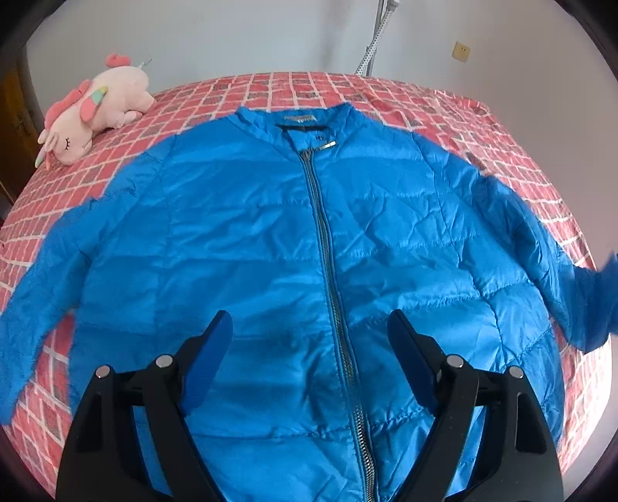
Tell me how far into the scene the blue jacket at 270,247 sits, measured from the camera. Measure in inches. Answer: 7.1 in
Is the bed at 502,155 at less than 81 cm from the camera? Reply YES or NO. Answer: YES
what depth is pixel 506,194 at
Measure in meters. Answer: 0.220 m
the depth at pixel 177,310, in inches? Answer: 5.5 in
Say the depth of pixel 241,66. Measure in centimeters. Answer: 74.9 cm
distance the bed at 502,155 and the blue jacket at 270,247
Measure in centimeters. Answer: 53.7 cm
